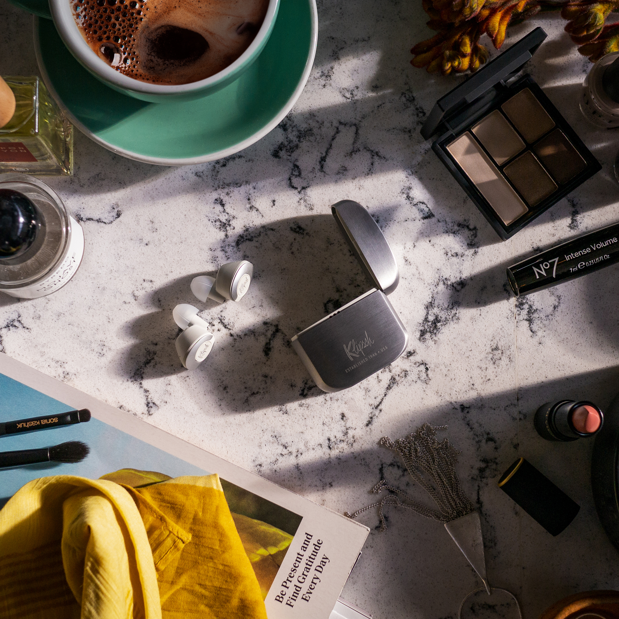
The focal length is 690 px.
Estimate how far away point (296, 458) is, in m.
0.33
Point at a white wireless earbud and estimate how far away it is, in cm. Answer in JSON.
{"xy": [192, 336], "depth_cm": 31.6}
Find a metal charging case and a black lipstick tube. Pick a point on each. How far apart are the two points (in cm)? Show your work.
Metal charging case: pixel (358, 319), depth ~ 31.9 cm
Black lipstick tube: pixel (565, 419), depth ~ 31.9 cm
Gap across the image ~ 10.7 cm
Depth gap = 31.9 - 31.9 = 0.0 cm
Distance = sqrt(gap across the image**2 + depth gap**2) = sqrt(10.7**2 + 0.0**2) = 10.7 cm
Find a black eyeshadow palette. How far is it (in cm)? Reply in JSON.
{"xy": [509, 141], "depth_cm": 33.9}
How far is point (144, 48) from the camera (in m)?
0.27
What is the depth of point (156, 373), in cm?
33.0
